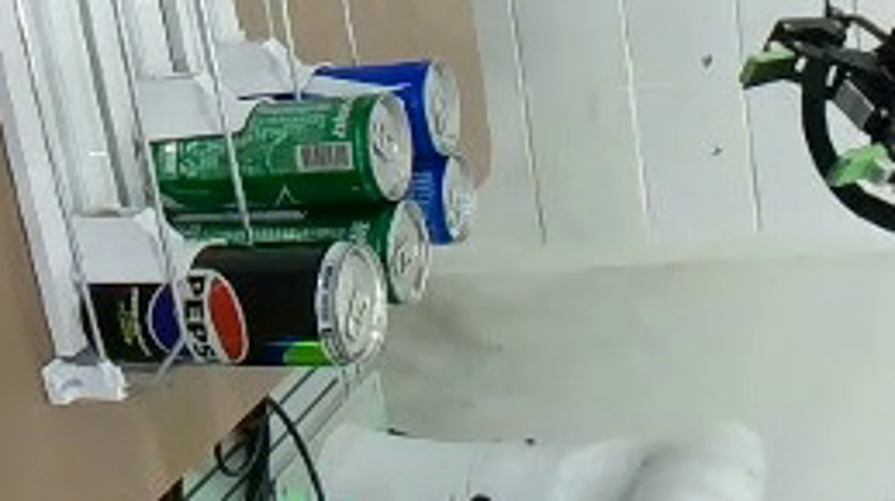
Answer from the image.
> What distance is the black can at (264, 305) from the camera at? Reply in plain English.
Measured from the camera, the black can at (264, 305) is 53.1 centimetres away.
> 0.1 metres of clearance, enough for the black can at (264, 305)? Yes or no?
yes
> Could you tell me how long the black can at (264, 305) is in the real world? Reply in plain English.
The real-world length of the black can at (264, 305) comes to approximately 13.6 centimetres.
